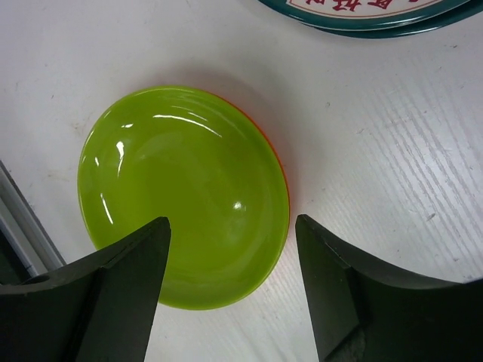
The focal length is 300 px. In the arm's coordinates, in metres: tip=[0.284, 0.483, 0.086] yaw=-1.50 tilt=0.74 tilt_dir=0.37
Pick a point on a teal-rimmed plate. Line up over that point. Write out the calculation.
Teal-rimmed plate: at (356, 15)
Going straight down, the gripper lands at: (252, 201)
Error right in the picture ~ 0.055 m
Error up in the picture ~ 0.097 m
Picture right, in the arm's axes = (cos(yaw), sin(yaw)) = (cos(-1.50), sin(-1.50)) = (0.071, -0.997)
Picture up, in the arm's axes = (-sin(yaw), cos(yaw)) = (0.997, 0.071)
Move = error right * picture right + error up * picture up = 0.055 * (0.071, -0.997) + 0.097 * (0.997, 0.071) = (0.101, -0.048) m
New position = tip + move = (0.284, 0.483) + (0.101, -0.048) = (0.385, 0.435) m
Length of the move = sqrt(0.101**2 + (-0.048)**2) = 0.112 m
Lined up before moving (within 0.02 m)? 0.112 >= 0.02, so no
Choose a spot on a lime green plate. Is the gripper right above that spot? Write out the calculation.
Lime green plate: at (173, 152)
Going straight down, the gripper lands at: (252, 201)
Error right in the picture ~ -0.055 m
Error up in the picture ~ 0.030 m
Picture right, in the arm's axes = (cos(yaw), sin(yaw)) = (cos(-1.50), sin(-1.50)) = (0.071, -0.997)
Picture up, in the arm's axes = (-sin(yaw), cos(yaw)) = (0.997, 0.071)
Move = error right * picture right + error up * picture up = -0.055 * (0.071, -0.997) + 0.030 * (0.997, 0.071) = (0.026, 0.057) m
New position = tip + move = (0.284, 0.483) + (0.026, 0.057) = (0.310, 0.540) m
Length of the move = sqrt(0.026**2 + 0.057**2) = 0.063 m
Lined up (within 0.02 m)? 0.063 >= 0.02, so no
